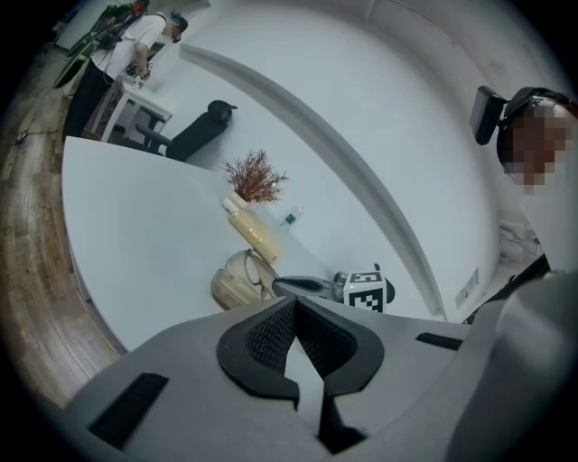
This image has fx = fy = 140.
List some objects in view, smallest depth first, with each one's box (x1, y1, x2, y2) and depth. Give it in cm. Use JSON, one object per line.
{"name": "beige handbag", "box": [211, 249, 278, 310], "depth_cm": 28.5}
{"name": "dried red plant", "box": [224, 150, 289, 204], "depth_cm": 44.5}
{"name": "yellow bottle", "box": [222, 198, 283, 264], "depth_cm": 46.8}
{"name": "white vase", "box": [229, 191, 248, 210], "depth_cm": 49.0}
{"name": "black office chair", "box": [120, 100, 238, 162], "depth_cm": 77.5}
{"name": "clear plastic bottle", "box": [280, 208, 303, 231], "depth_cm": 97.4}

